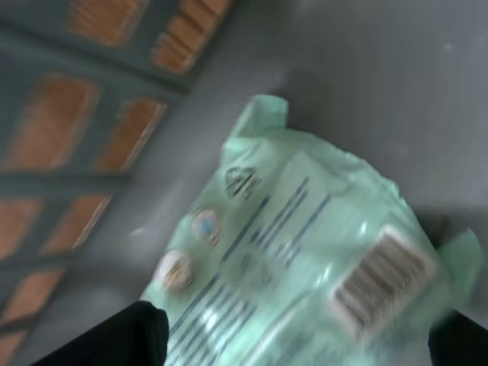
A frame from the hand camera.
Going by the hand-eye camera, the hand must shift toward the pale green pouch seen at (x=304, y=273) up.
The off-center distance of the pale green pouch seen at (x=304, y=273) from the gripper centerline is 0.4 centimetres to the right.
